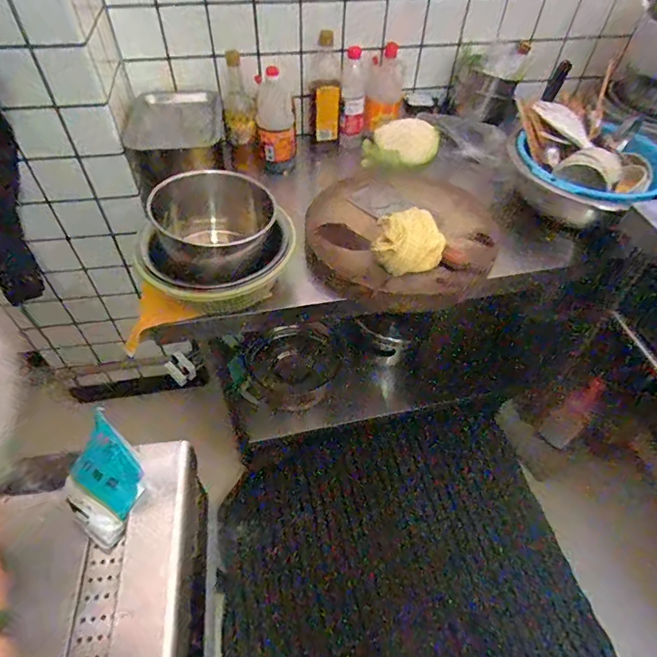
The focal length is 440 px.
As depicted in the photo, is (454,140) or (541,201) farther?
(454,140)

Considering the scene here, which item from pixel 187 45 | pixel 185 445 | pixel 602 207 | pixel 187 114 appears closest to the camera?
pixel 185 445

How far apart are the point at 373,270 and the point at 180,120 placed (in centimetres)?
71.4

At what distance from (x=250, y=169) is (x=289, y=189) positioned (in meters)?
0.115

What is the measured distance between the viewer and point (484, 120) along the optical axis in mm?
1142

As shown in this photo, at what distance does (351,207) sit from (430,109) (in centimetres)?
54.1

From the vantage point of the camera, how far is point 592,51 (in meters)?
1.236

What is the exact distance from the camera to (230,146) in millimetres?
1038

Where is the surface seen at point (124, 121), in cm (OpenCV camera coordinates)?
(-43.0, -43.5, 92.9)

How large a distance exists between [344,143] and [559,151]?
540 millimetres

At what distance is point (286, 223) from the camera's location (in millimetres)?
816

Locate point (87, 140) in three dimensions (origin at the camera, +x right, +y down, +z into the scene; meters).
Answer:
(-0.499, -0.389, 0.915)

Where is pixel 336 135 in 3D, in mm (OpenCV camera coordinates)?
(22, -504, 1153)

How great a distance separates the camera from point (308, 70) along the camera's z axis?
1118 millimetres

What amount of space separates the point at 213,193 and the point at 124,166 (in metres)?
0.347

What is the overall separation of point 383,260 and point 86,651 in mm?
684

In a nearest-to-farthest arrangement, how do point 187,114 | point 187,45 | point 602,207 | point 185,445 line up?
1. point 185,445
2. point 602,207
3. point 187,45
4. point 187,114

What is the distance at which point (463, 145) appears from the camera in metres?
1.124

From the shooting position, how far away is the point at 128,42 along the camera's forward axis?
0.995m

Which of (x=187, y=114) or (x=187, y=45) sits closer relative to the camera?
(x=187, y=45)

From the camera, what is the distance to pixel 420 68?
1253 millimetres

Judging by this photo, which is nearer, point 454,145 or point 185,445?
point 185,445

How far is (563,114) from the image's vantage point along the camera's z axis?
1061mm
